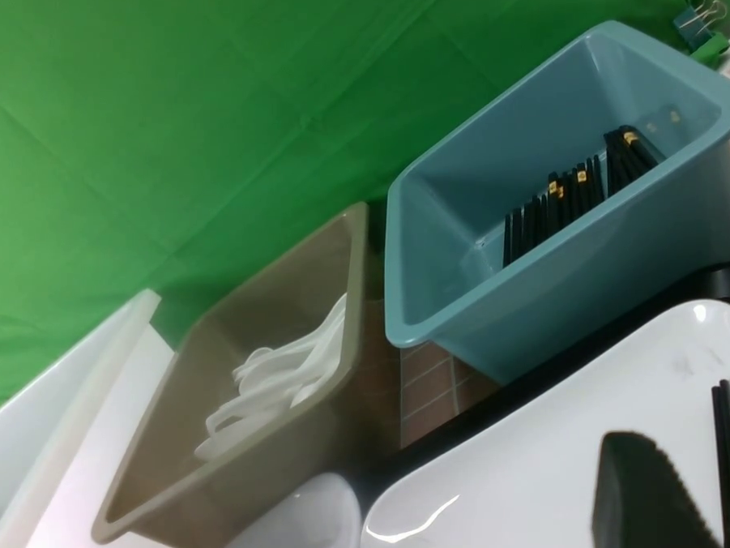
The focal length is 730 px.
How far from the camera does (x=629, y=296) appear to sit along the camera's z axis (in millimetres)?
410

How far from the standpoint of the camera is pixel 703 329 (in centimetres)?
35.2

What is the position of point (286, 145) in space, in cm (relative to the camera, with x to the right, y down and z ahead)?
(-7.0, -11.5, 66.7)

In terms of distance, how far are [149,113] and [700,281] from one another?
48.0cm

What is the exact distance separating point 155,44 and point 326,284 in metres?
0.256

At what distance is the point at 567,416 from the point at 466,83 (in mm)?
345

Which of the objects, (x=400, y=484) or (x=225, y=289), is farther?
(x=225, y=289)

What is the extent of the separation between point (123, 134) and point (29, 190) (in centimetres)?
10.8

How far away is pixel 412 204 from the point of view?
60.8 cm

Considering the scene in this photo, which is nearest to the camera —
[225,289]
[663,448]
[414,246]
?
[663,448]

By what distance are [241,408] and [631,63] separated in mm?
406

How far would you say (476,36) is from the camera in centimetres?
61.5

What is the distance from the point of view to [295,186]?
68.6cm

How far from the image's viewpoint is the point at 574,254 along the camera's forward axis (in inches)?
15.04

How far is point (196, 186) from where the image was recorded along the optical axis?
2.266 ft

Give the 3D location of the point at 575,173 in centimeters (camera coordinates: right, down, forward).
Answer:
(17.7, -8.5, 60.8)

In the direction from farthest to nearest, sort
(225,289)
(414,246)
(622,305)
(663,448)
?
(225,289) → (414,246) → (622,305) → (663,448)

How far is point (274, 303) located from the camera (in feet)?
2.398

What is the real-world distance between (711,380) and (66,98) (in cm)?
56.3

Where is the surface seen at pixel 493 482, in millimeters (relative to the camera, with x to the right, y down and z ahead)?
(71, 115, 398)

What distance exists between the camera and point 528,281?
391 mm

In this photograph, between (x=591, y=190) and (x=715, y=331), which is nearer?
(x=715, y=331)
